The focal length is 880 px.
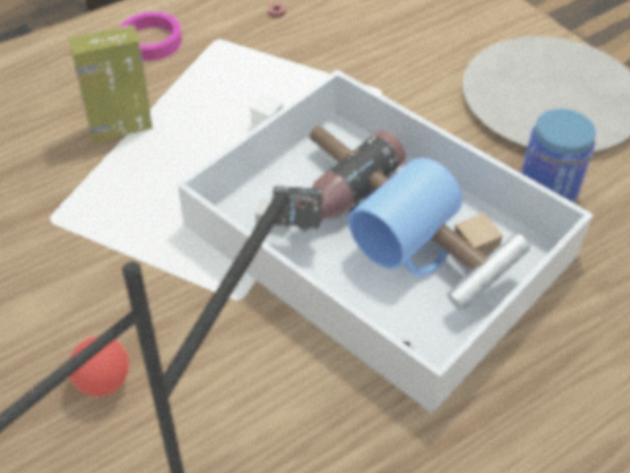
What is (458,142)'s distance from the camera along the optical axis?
3.723ft

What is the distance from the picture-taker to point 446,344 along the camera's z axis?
1021 millimetres

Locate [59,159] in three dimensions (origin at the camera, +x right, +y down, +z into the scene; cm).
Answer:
(-35.4, -10.6, 121.3)

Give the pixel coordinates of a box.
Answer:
(112,83)

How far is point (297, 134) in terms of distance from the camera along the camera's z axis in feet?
4.021

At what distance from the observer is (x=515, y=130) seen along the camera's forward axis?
1243 mm

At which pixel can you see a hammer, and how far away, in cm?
(446, 238), 106.1 cm

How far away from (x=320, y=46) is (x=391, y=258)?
45.4cm

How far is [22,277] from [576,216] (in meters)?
0.676

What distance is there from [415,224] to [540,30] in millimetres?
556

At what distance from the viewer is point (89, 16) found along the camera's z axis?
4.696 feet

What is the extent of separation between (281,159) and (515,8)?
0.523 meters

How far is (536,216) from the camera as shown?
1115 mm

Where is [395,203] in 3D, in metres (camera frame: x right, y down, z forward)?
(0.094, -0.039, 1.031)

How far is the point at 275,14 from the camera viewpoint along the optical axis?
1426 millimetres

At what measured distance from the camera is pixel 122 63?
1153 mm
